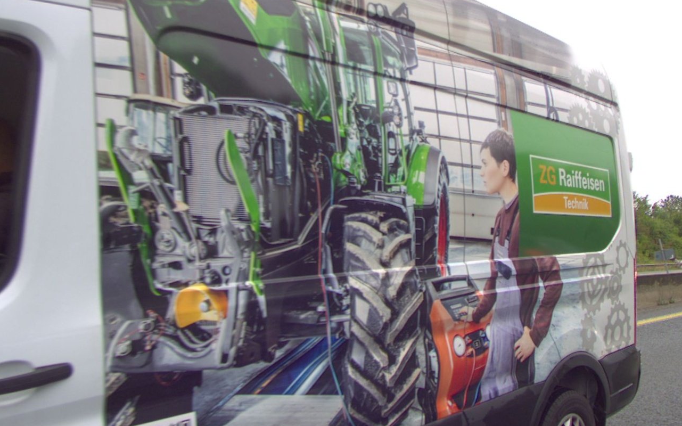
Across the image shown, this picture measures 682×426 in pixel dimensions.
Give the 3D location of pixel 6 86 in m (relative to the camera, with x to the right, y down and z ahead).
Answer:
(-0.85, -0.31, 1.37)

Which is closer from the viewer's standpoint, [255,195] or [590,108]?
[255,195]

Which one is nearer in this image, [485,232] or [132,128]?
[132,128]

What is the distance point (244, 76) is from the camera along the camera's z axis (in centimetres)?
177

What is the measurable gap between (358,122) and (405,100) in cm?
20

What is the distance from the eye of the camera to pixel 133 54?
1.55 meters

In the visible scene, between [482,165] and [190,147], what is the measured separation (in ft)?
4.90

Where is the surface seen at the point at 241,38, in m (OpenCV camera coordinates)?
(-0.29, -0.49, 1.59)

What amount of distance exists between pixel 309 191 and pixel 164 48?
0.56 metres

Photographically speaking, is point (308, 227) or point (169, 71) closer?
point (169, 71)

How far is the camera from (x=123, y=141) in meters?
1.39

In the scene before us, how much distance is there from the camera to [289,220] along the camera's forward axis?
1.79m

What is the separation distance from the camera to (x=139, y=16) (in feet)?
5.10

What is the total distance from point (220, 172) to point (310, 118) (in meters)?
0.43

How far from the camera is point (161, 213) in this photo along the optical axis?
135 centimetres

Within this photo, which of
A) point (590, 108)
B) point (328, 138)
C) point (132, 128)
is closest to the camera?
point (132, 128)

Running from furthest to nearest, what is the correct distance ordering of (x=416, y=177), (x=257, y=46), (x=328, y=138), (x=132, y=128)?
(x=416, y=177)
(x=328, y=138)
(x=257, y=46)
(x=132, y=128)

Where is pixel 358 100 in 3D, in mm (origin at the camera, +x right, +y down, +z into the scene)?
(67, -414, 2058)

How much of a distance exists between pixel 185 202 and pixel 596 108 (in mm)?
2713

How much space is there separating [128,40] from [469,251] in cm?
162

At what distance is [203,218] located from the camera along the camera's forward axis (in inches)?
59.5

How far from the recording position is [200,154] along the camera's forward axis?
144 cm

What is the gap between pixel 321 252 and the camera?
1791mm
